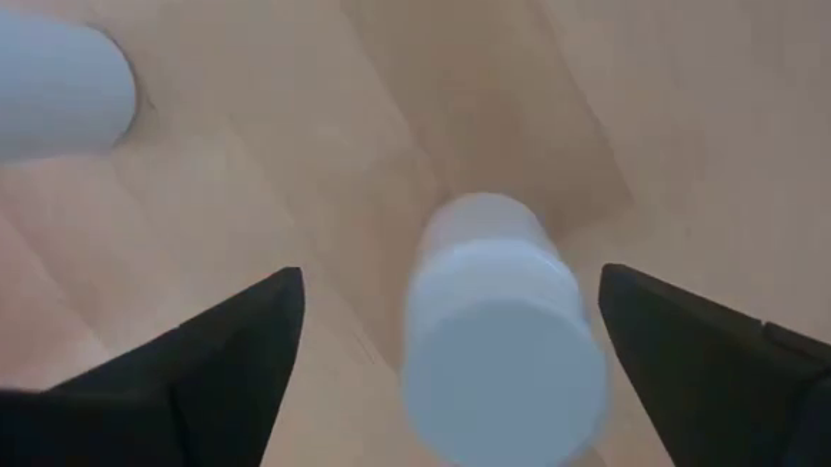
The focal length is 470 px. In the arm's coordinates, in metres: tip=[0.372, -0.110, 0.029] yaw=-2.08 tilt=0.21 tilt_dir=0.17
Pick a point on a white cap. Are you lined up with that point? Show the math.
White cap: pixel (501, 346)
Going straight down, the gripper lands at: (451, 289)
Gap right in the image ≈ 0.010 m
Gap up in the image ≈ 0.003 m
Image right, in the arm's axes = (cos(yaw), sin(yaw)) = (cos(-2.08), sin(-2.08)) = (-0.487, -0.873)
Image up, in the arm's axes = (-sin(yaw), cos(yaw)) = (0.873, -0.487)
Move = gap right × image right + gap up × image up = 0.010 × (-0.487, -0.873) + 0.003 × (0.873, -0.487) = (-0.002, -0.010) m
New position = tip + move = (0.372, -0.110) + (-0.002, -0.010) = (0.370, -0.120) m
Length of the move = √((-0.002)² + (-0.010)²) = 0.010 m
Lined up (within 0.02 m)? 0.010 < 0.02, so yes
